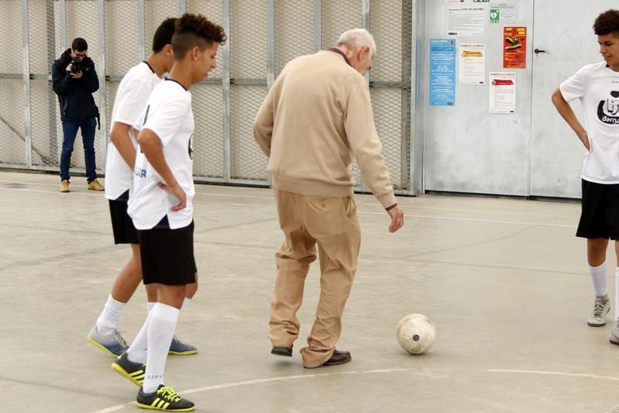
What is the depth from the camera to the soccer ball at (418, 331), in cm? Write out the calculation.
Opposite edges: (415, 313), (415, 355)
Physical span across the line of sight ≈ 24.1 cm
Apparent span = 355 − 313 = 42 px
Focal length ≈ 1020 px
Depth = focal length × physical span / apparent span = 1020 × 24.1 / 42 = 585.3 cm
